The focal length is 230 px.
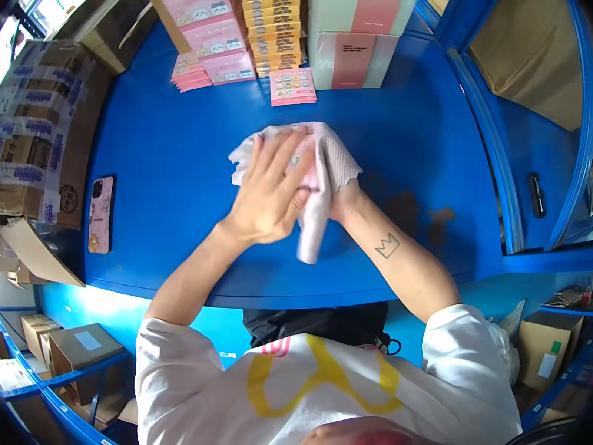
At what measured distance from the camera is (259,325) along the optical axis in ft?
1.71

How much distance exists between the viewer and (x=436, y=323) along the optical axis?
0.24 metres

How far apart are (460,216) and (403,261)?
0.561 ft

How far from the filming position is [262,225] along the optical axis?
11.13 inches

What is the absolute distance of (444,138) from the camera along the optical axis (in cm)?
34.1

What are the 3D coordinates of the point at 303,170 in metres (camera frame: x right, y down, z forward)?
(0.008, -0.067, 0.286)

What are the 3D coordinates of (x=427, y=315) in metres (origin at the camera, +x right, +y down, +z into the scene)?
(0.186, 0.136, 0.267)

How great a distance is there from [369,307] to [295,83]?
1.771 ft

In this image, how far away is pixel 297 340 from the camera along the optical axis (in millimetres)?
415

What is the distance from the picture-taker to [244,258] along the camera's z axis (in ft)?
1.07

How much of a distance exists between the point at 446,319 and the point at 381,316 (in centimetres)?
35.3

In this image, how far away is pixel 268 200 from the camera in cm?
28.1

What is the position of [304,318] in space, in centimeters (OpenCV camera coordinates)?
(1.9, 23.4, 51.8)

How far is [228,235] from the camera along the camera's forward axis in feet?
0.96

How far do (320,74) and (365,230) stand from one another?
0.884ft

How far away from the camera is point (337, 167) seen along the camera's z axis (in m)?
0.26

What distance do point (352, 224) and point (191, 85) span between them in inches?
16.11
